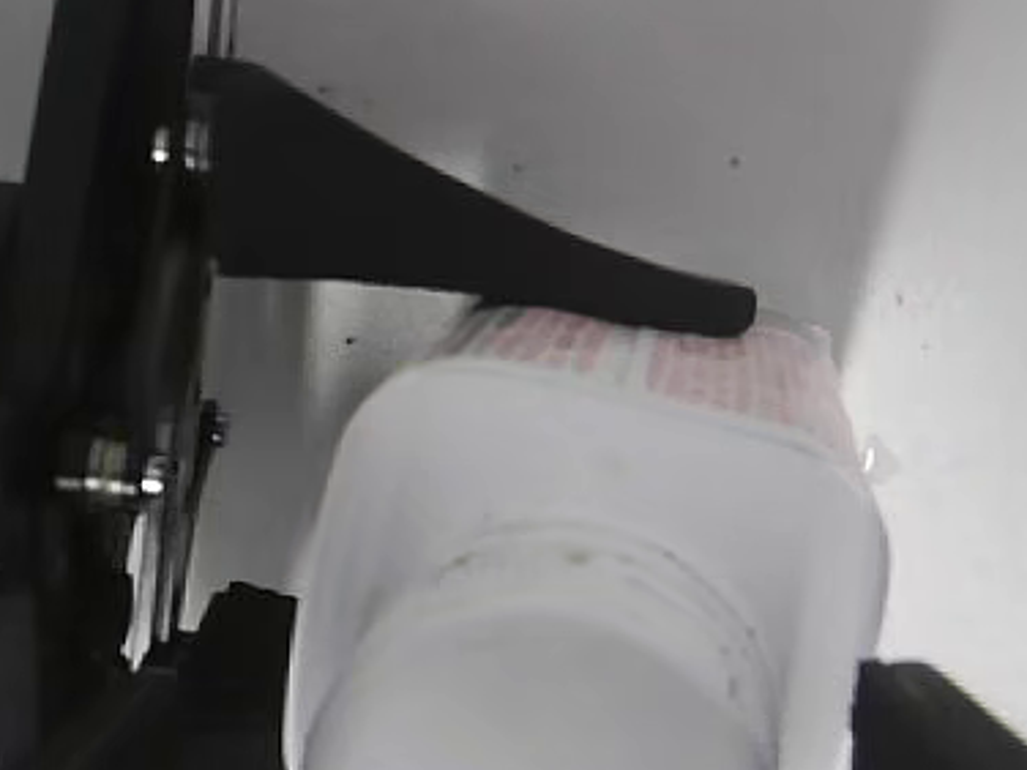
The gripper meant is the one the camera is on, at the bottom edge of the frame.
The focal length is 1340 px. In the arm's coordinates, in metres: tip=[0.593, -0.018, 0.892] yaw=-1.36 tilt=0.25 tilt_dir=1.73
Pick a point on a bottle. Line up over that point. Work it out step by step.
Bottle: pixel (596, 577)
Going straight down, the gripper lands at: (520, 766)
Offset right in the picture ≈ 0.006 m
Offset up in the picture ≈ 0.019 m
Picture right, in the arm's axes = (cos(yaw), sin(yaw)) = (cos(-1.36), sin(-1.36)) = (0.209, -0.978)
Picture up, in the arm's axes = (-sin(yaw), cos(yaw)) = (0.978, 0.209)
Move = offset right × picture right + offset up × picture up = 0.006 × (0.209, -0.978) + 0.019 × (0.978, 0.209) = (0.020, -0.002) m
Target = tip + move = (0.593, -0.018) + (0.020, -0.002) = (0.613, -0.020) m
Distance to move = √(0.020² + (-0.002)²) = 0.02010 m
Lined up to begin with (within 0.02 m)? 0.02010 ≥ 0.02, so no
